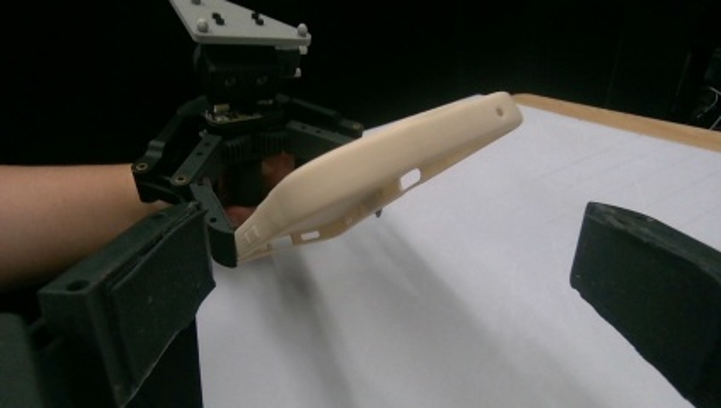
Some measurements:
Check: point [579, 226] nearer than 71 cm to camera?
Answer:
yes
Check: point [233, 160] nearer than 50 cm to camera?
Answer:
yes
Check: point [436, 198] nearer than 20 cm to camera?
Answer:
no
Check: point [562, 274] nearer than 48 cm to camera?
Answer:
yes
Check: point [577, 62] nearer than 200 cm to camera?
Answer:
yes
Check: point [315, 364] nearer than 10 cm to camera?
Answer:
no
